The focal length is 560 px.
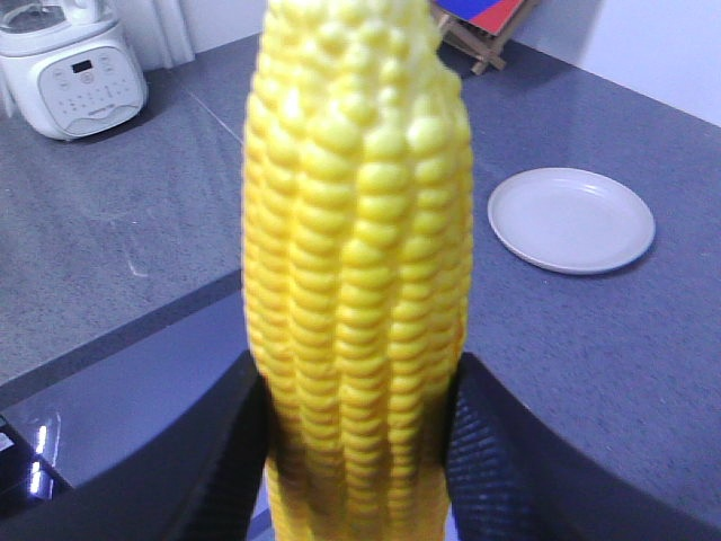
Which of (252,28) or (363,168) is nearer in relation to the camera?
(363,168)

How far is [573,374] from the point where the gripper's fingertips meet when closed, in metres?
0.517

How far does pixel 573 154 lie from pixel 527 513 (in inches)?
33.72

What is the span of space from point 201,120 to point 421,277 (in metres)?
0.987

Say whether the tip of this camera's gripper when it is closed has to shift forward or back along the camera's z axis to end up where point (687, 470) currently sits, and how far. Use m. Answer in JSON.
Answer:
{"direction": "forward", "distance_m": 0.376}

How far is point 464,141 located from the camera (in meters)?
0.083

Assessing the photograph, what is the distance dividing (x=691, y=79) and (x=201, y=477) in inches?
40.08

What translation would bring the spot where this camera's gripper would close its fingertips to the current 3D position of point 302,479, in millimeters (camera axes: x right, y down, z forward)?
(-11, 14, -11)

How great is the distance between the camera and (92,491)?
0.067m

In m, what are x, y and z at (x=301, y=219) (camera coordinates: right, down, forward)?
(-0.009, -0.005, 0.081)

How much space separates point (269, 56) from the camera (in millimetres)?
79

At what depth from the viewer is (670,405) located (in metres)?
0.544

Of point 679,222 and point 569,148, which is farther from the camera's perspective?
point 569,148

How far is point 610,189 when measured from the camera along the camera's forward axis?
2.474ft

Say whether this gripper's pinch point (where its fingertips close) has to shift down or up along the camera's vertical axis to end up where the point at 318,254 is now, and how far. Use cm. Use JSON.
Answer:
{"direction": "up", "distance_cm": 3.0}

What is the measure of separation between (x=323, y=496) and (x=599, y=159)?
833 mm

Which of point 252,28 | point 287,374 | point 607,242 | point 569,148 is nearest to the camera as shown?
point 287,374

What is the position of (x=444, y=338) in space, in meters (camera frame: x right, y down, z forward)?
(0.014, 0.015, 0.094)

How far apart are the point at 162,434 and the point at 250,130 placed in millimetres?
47

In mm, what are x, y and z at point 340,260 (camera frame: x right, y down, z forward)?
(-3, 1, 82)

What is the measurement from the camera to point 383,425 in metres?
0.087

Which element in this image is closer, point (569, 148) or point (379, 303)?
point (379, 303)

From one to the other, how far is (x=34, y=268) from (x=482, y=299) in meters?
0.580

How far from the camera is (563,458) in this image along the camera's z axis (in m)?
0.076

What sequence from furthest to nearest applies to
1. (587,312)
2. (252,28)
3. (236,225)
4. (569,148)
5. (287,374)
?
(252,28) → (569,148) → (236,225) → (587,312) → (287,374)

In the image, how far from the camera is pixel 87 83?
896 millimetres

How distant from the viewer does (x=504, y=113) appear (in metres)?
0.944
